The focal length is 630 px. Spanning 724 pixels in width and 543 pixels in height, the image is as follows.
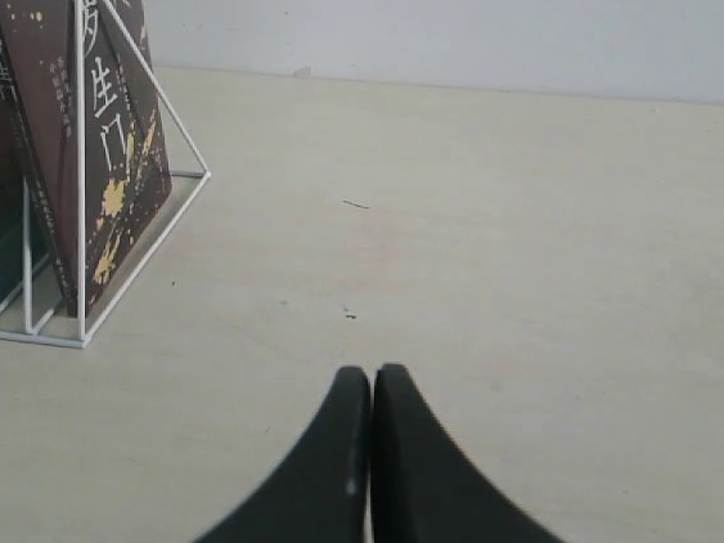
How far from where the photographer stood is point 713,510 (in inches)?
11.30

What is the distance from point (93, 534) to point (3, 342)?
0.148 meters

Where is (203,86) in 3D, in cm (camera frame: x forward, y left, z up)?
(65.9, 16.5, 19.3)

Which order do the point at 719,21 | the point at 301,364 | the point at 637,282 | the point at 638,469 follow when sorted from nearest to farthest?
1. the point at 638,469
2. the point at 301,364
3. the point at 637,282
4. the point at 719,21

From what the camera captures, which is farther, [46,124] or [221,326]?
[221,326]

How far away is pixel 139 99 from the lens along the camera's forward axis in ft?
1.372

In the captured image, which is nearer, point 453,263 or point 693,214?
point 453,263

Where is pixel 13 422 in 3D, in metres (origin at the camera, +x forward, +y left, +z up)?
(0.333, 0.177, -0.076)

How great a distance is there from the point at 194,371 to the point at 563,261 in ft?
0.804

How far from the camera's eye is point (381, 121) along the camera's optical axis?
59.0 cm

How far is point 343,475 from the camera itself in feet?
0.265

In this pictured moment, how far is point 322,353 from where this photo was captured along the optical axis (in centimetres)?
36.4

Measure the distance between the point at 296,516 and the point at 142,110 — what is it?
0.401m

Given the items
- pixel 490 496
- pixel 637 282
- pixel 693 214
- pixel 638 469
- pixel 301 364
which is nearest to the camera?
pixel 490 496

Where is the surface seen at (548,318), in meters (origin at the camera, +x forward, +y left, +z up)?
(0.382, -0.112, -0.028)

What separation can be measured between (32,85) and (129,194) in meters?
0.124

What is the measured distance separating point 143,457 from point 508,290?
23.1 centimetres

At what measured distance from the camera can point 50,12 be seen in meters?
0.310

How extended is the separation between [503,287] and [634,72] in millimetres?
328

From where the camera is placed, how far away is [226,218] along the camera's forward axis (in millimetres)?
471

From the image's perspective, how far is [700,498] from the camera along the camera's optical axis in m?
0.291

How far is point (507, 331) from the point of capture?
374 millimetres

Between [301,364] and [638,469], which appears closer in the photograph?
[638,469]
